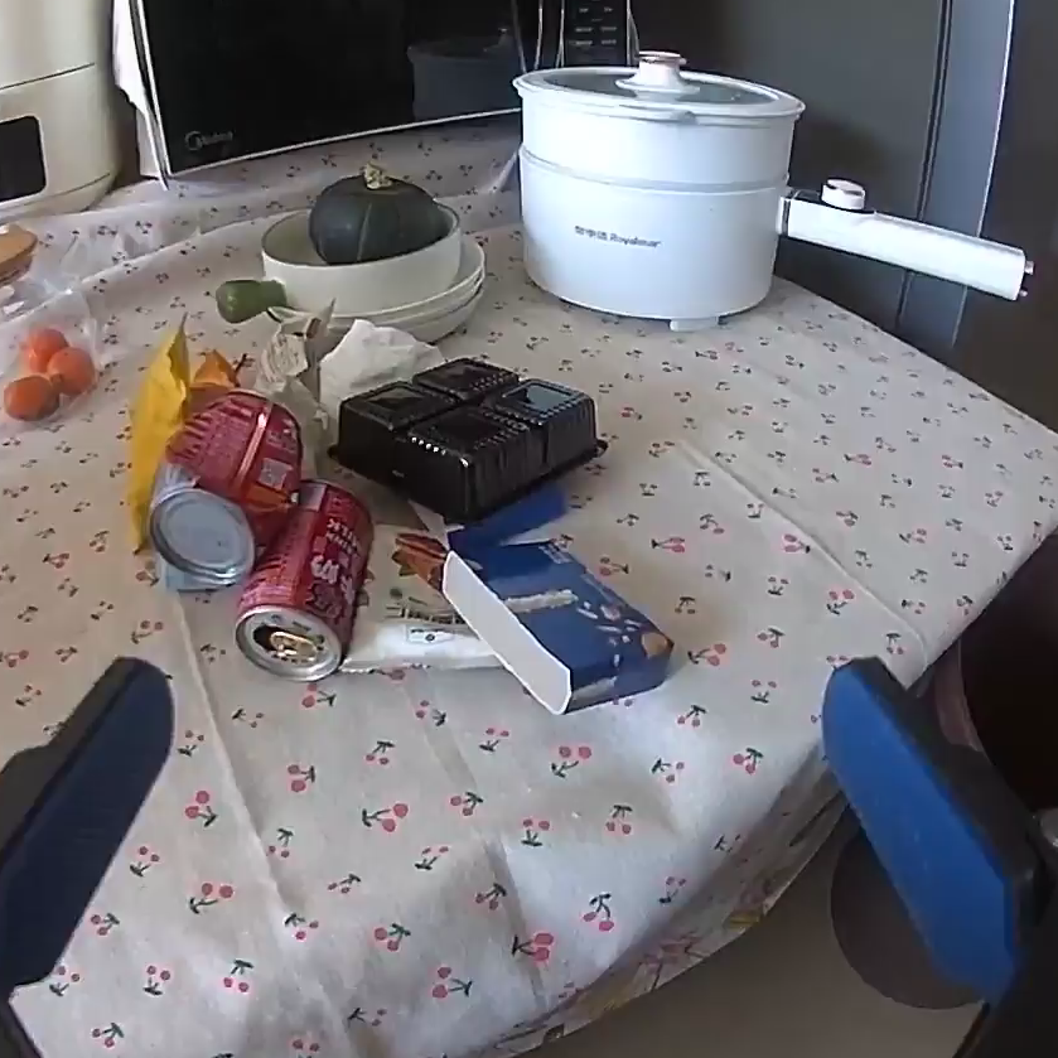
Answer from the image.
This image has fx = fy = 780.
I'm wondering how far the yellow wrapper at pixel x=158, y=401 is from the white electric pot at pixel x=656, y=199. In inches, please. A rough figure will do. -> 14 in
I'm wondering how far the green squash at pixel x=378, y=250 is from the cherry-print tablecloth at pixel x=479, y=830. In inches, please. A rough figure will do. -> 16 in
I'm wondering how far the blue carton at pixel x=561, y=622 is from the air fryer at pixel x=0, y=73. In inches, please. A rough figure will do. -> 25 in
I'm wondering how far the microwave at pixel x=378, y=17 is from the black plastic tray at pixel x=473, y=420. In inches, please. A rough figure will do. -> 16 in
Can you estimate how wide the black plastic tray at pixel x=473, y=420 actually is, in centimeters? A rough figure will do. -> 12 cm
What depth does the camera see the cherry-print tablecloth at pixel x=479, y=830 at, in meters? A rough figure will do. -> 0.27 m
